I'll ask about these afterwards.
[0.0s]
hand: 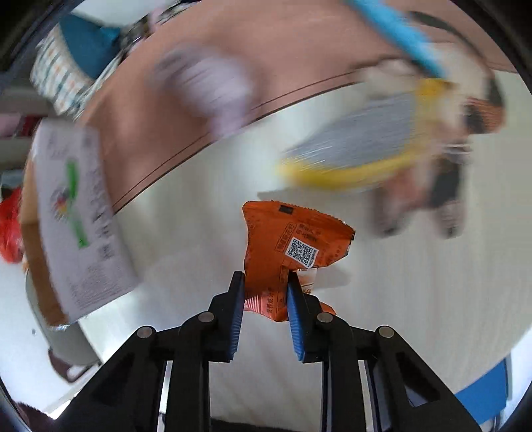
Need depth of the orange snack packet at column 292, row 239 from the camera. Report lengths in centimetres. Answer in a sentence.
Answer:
The orange snack packet at column 292, row 239 lies at roughly 10.9 cm from the camera.
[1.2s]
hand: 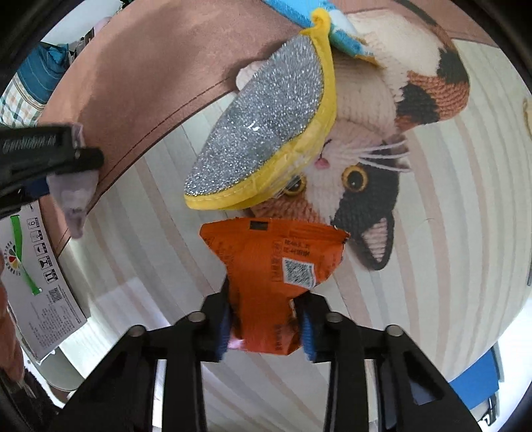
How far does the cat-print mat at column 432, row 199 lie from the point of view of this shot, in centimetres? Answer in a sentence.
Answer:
The range from the camera to the cat-print mat at column 432, row 199 is 10.9 cm.
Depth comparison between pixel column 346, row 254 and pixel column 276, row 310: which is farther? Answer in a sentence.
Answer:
Of pixel column 346, row 254 and pixel column 276, row 310, the one sitting further away is pixel column 346, row 254.
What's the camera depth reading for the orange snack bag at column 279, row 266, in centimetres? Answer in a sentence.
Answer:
From the lens, the orange snack bag at column 279, row 266 is about 9.3 cm away.
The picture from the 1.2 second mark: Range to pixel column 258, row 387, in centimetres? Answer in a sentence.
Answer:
Relative to the camera, pixel column 258, row 387 sits at a depth of 16.5 cm.
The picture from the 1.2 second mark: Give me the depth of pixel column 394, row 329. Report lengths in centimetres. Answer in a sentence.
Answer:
The camera depth at pixel column 394, row 329 is 6.4 cm.
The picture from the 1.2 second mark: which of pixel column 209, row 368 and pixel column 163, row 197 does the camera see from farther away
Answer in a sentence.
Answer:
When pixel column 209, row 368 and pixel column 163, row 197 are compared by camera distance, the farther is pixel column 209, row 368.
